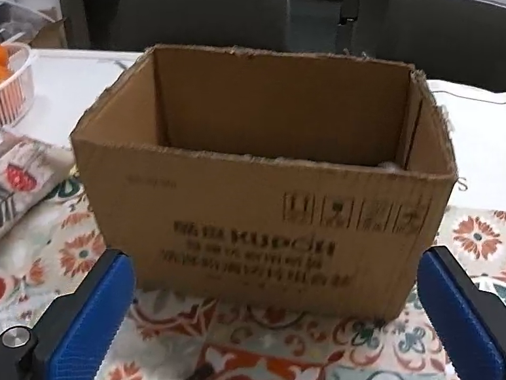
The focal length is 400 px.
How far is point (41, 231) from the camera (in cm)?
35.1
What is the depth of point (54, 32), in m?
1.59
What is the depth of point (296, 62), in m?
0.32
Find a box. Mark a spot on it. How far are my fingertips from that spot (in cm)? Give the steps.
Where the fingertips would meet: at (277, 254), depth ≈ 12.9 cm
Box: at (243, 175), depth ≈ 21.2 cm
Forward = object depth - fingertip depth = 21.2 - 12.9 = 8.3 cm
Right of the fingertips ≈ -1.7 cm
Down from the fingertips ≈ -1.9 cm
Straight-line distance = √(forward² + right² + down²) = √(8.3² + (-1.7)² + (-1.9)²) = 8.7 cm
